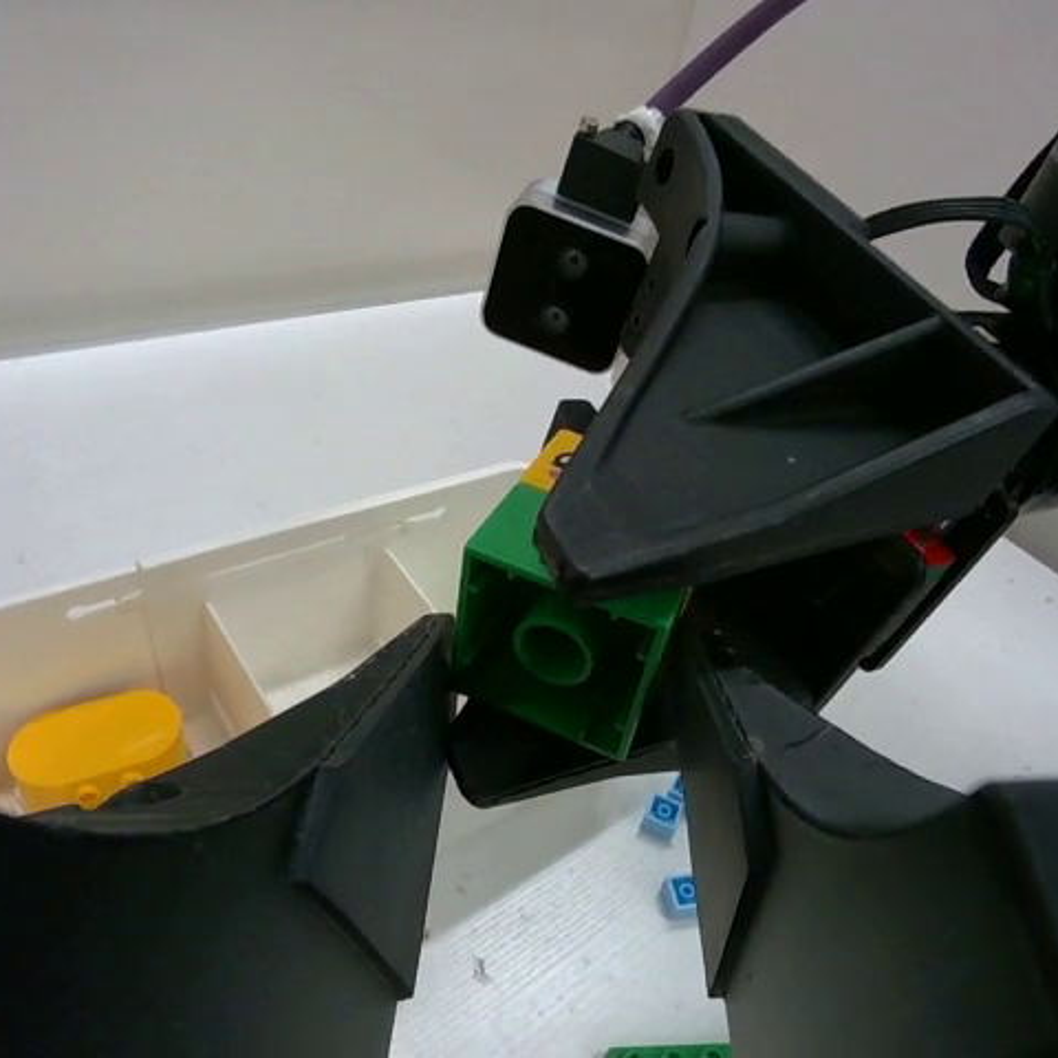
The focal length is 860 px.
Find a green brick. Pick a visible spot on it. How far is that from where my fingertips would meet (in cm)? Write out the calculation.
Where the fingertips would meet: pixel (578, 635), depth: about 14.9 cm
Green brick: pixel (567, 666), depth: about 13.5 cm
Ahead = object depth - fingertip depth = 13.5 - 14.9 = -1.4 cm
Right of the fingertips: about -0.1 cm
Down from the fingertips: about 0.3 cm
Straight-line distance = sqrt(ahead^2 + right^2 + down^2) = sqrt((-1.4)^2 + (-0.1)^2 + 0.3^2) = 1.4 cm
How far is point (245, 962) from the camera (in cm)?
6.5
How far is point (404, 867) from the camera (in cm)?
11.3
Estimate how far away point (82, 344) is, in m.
0.637
